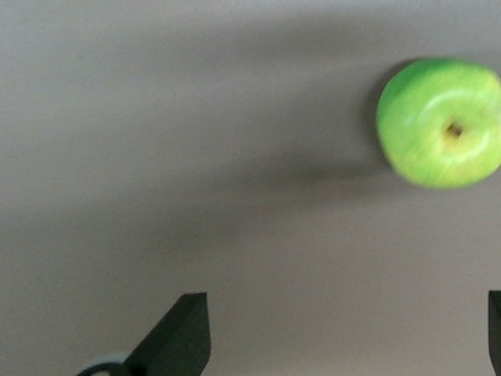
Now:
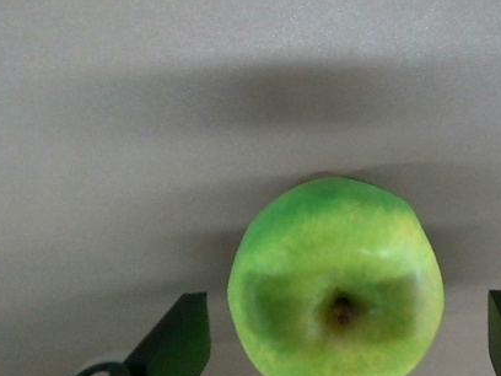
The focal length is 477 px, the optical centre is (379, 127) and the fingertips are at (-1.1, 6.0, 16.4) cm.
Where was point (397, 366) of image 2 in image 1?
[489, 163]
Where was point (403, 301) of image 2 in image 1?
[492, 122]
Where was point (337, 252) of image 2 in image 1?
[454, 92]
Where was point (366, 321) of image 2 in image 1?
[470, 135]
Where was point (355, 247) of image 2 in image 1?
[464, 89]
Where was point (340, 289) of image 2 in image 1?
[455, 115]
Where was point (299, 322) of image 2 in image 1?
[431, 135]
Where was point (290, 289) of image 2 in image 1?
[427, 115]
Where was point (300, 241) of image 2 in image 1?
[430, 87]
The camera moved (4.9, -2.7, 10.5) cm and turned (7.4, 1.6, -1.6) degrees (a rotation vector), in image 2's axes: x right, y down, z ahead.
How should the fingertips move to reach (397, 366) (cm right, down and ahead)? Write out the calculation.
Match in image 1: (489, 163)
Lens distortion: small
Without the rotation = (489, 163) rotated by (-7.4, -1.6, 1.6) degrees = (475, 228)
Parallax in y = 228 − 366 = -138 px
Pixels from centre = 228 − 127 = 101 px
Depth = (focal length × move down − pixels from centre × move ahead) ÷ parallax = (477 × (-2.7) − 101 × 10.5) ÷ (-138) = (-1287.9 − 1060.5) ÷ (-138) = -2348.4 ÷ (-138) = 17.0 cm
Right of the camera = (x − centre x) × depth ÷ focal length = (397 − 379) × 17.0 ÷ 477 = 0.6 cm
Down from the camera = (y − centre y) × depth ÷ focal length = (366 − 127) × 17.0 ÷ 477 = 8.5 cm
Offset = (right, down, depth) − fingertips = (0.6, 8.5, 17.0) − (-1.1, 6.0, 16.4) = (1.7, 2.5, 0.6) cm
If I closed now, would that point be between the fingertips? no
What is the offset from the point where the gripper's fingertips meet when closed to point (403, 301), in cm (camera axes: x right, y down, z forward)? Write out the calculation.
Match in image 1: (492, 122)
Lens distortion: small
Without the rotation = (492, 122) rotated by (-7.4, -1.6, 1.6) degrees = (478, 187)
Parallax in y = 187 − 301 = -114 px
Pixels from centre = 187 − 127 = 60 px
Depth = (focal length × move down − pixels from centre × move ahead) ÷ parallax = (477 × (-2.7) − 60 × 10.5) ÷ (-114) = (-1287.9 − 630) ÷ (-114) = -1917.9 ÷ (-114) = 16.8 cm
Right of the camera = (x − centre x) × depth ÷ focal length = (403 − 379) × 16.8 ÷ 477 = 0.8 cm
Down from the camera = (y − centre y) × depth ÷ focal length = (301 − 127) × 16.8 ÷ 477 = 6.1 cm
Offset = (right, down, depth) − fingertips = (0.8, 6.1, 16.8) − (-1.1, 6.0, 16.4) = (1.9, 0.1, 0.4) cm
If I closed now, would that point be between the fingertips? yes
